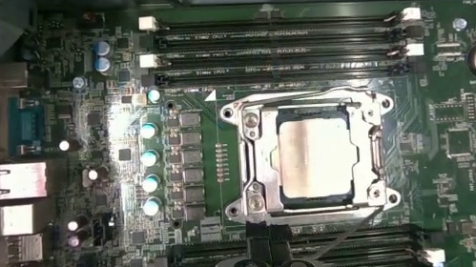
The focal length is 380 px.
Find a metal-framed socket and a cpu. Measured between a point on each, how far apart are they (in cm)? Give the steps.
Metal-framed socket: at (252, 159), depth ≈ 21.6 cm
Cpu: at (319, 159), depth ≈ 21.6 cm
Difference in the image plane ≈ 3.8 cm
Depth difference = 21.6 - 21.6 = 0.0 cm
Total distance = sqrt(difference in the image plane^2 + depth difference^2) = sqrt(3.8^2 + 0.0^2) = 3.8 cm
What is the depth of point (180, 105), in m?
0.219
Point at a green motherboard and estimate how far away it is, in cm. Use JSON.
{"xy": [475, 138], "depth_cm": 23.3}
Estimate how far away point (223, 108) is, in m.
0.219
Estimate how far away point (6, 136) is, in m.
0.196
